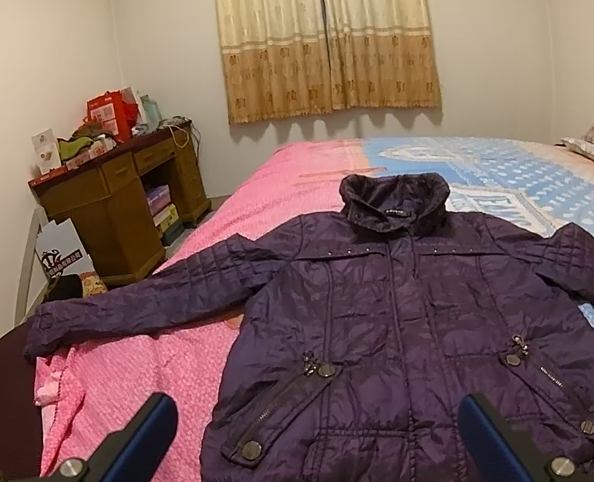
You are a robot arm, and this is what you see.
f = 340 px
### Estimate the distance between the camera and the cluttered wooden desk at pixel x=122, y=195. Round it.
Roughly 62in.

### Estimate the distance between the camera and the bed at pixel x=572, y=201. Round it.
Roughly 26in.

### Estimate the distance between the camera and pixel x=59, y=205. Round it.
Roughly 60in.

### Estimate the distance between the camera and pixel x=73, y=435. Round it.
Roughly 11in.

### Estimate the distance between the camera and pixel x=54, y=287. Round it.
Roughly 55in.

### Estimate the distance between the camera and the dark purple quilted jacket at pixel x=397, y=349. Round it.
Roughly 12in.

